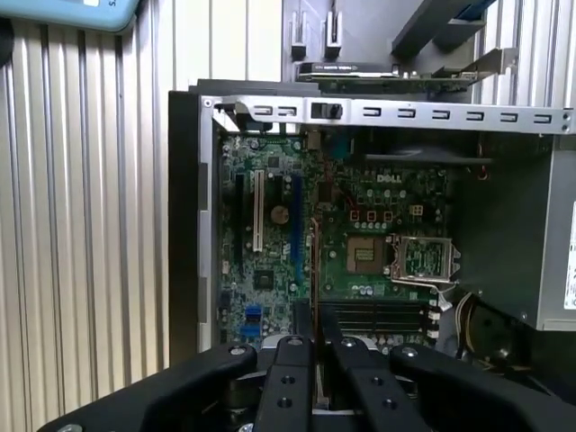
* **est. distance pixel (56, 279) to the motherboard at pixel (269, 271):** 25.2 cm
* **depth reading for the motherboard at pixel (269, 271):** 39.4 cm
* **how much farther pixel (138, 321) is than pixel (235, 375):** 31.0 cm
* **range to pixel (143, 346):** 41.5 cm
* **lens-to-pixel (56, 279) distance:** 41.2 cm
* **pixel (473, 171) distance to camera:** 33.5 cm
